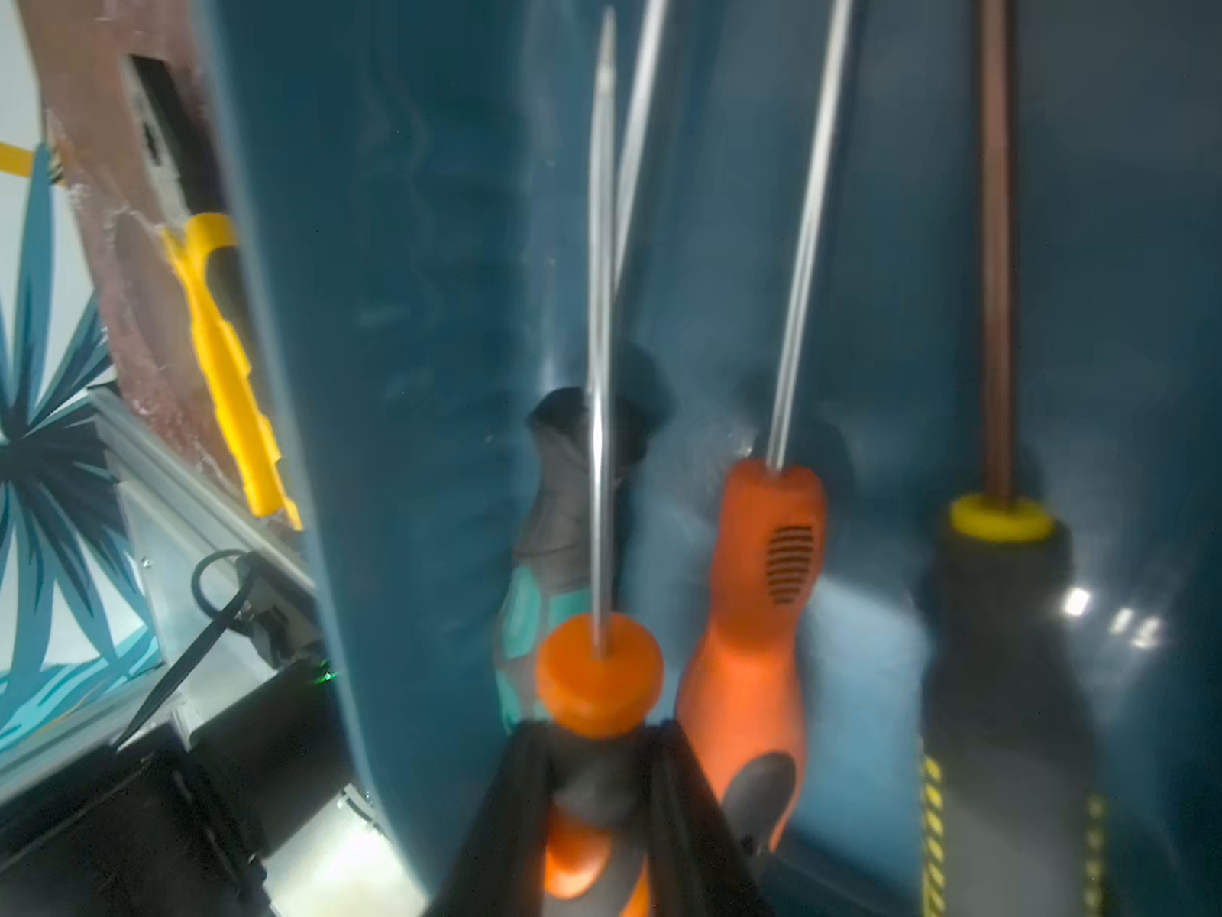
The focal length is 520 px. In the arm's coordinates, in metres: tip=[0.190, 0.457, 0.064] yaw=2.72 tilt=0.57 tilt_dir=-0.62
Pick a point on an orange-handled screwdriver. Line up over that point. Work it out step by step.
Orange-handled screwdriver: at (740, 701)
Going straight down, the gripper lands at: (596, 746)
Offset right in the picture ~ 0.018 m
Offset up in the picture ~ -0.002 m
Picture right, in the arm's axes = (cos(yaw), sin(yaw)) = (cos(2.72), sin(2.72)) = (-0.912, 0.409)
Picture up, in the arm's axes = (-sin(yaw), cos(yaw)) = (-0.409, -0.912)
Move = offset right * picture right + offset up * picture up = 0.018 * (-0.912, 0.409) + (-0.002) * (-0.409, -0.912) = (-0.016, 0.009) m
New position = tip + move = (0.190, 0.457) + (-0.016, 0.009) = (0.174, 0.466) m
Distance to move = sqrt((-0.016)**2 + 0.009**2) = 0.018 m
Already lined up (within 0.02 m)? 0.018 < 0.02, so yes
